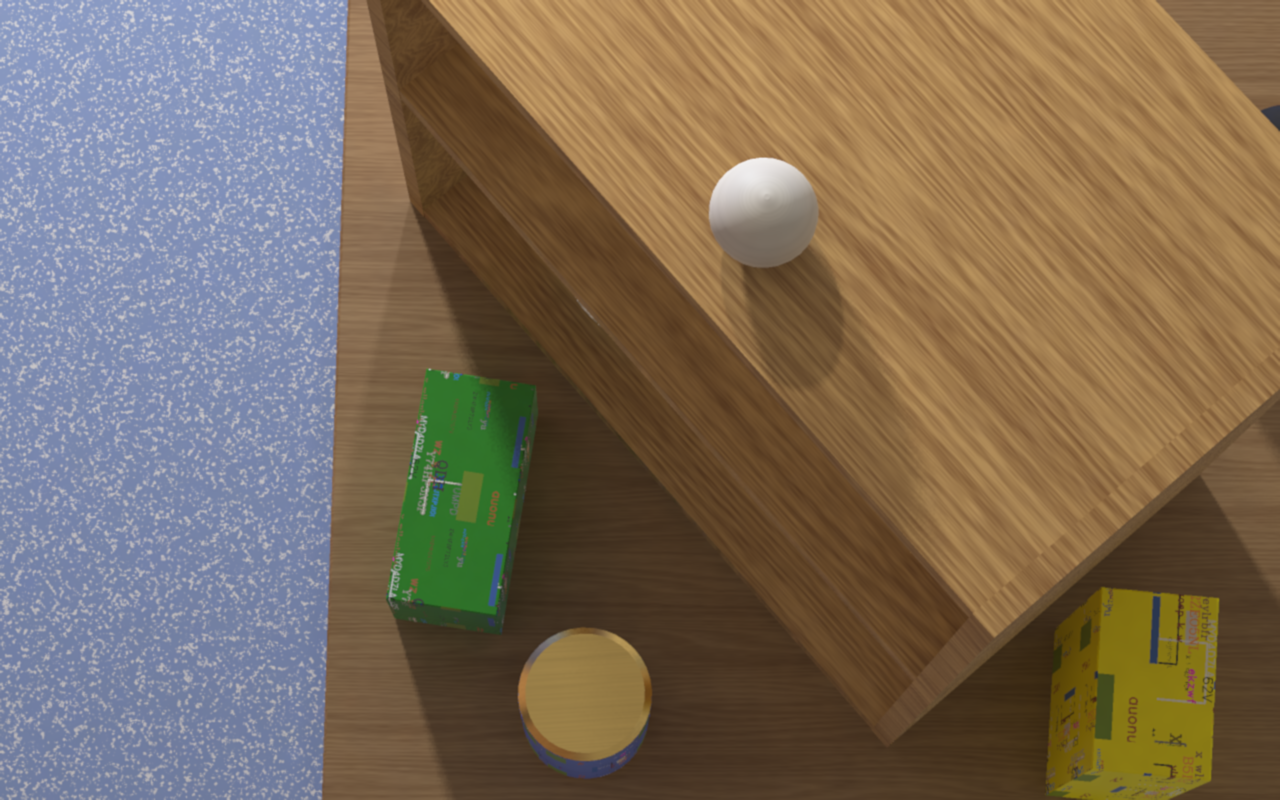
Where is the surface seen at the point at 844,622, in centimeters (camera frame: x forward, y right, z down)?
(165.4, 12.1, 13.1)

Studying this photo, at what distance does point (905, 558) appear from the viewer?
1.441 m

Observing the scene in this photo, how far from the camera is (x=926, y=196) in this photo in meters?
1.255

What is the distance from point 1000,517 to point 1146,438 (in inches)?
2.92

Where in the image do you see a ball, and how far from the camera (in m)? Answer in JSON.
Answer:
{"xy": [763, 212], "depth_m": 1.203}

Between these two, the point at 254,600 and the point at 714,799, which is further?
the point at 254,600

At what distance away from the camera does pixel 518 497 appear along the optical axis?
1.622 metres

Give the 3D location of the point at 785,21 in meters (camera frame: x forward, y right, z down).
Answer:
(1.273, 0.066, -0.172)

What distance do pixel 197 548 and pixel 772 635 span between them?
779 millimetres

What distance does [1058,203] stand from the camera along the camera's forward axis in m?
1.255

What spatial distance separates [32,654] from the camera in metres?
2.285

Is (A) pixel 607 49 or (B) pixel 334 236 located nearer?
(A) pixel 607 49

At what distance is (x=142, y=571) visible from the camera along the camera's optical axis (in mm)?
2302

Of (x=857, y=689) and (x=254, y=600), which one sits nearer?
(x=857, y=689)

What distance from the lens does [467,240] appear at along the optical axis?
170.3 centimetres

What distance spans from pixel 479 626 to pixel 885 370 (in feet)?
1.559

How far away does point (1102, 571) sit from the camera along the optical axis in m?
1.678

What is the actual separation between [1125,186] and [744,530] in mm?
470
